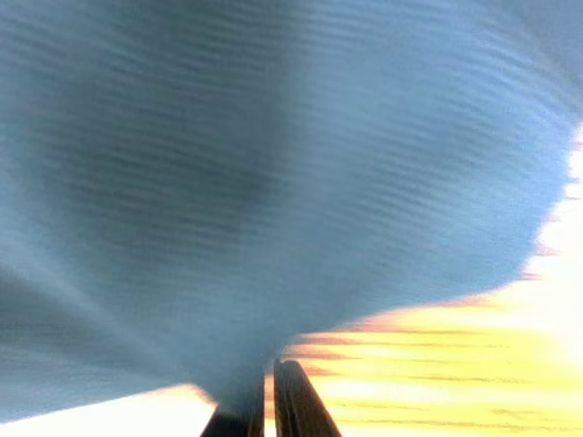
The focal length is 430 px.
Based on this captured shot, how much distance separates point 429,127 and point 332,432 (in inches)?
2.61

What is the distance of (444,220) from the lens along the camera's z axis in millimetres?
105

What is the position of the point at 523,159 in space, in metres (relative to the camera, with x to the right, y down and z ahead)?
(0.052, -0.013, 0.096)

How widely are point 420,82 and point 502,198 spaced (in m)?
0.034

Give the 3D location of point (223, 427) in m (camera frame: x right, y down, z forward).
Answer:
(-0.010, 0.031, 0.062)

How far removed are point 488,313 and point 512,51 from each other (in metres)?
0.064

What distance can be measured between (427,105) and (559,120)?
0.092 feet

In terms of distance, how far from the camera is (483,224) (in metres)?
0.104

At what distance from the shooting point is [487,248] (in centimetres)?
10.6

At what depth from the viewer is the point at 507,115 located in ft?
0.306

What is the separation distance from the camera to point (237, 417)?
2.55 inches

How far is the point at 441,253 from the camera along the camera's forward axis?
0.108m

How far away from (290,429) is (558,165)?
8.0 centimetres

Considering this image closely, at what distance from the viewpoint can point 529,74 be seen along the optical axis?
3.52 inches

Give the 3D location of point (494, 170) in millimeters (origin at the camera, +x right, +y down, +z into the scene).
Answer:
(46, -11, 98)

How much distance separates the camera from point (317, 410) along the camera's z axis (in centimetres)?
6.8

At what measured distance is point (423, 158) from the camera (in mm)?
99
